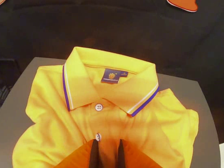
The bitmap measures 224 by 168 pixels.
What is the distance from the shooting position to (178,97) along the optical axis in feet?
0.793

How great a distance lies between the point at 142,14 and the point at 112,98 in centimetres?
47.6

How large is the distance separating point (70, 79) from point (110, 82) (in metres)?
0.067

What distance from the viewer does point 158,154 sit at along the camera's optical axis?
0.432ft

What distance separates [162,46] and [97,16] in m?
0.352

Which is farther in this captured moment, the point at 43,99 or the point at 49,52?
the point at 49,52

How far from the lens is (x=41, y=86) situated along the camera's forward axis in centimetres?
18.4

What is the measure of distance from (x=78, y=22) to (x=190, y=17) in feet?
1.696

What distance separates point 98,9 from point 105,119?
0.501 meters

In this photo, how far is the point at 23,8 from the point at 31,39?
0.214 m

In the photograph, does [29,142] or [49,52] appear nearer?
[29,142]

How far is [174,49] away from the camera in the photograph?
60.4 cm

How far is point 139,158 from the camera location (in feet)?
0.326

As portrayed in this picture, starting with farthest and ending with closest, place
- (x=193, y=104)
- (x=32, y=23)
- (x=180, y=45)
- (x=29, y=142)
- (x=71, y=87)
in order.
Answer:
(x=180, y=45) > (x=32, y=23) > (x=193, y=104) > (x=71, y=87) > (x=29, y=142)

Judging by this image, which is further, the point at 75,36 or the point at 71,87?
the point at 75,36

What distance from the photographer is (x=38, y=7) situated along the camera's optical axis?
405mm

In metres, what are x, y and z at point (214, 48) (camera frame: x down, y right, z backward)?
(-0.244, 0.597, -0.554)

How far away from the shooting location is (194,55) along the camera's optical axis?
2.022 ft

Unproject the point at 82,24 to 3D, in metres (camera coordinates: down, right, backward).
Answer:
(-0.302, -0.130, -0.512)

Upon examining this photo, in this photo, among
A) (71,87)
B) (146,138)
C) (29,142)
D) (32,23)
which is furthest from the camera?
(32,23)

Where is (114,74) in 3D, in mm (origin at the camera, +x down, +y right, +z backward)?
(-18, 4, -225)

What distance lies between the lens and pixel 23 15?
0.425m

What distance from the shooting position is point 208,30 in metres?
0.473
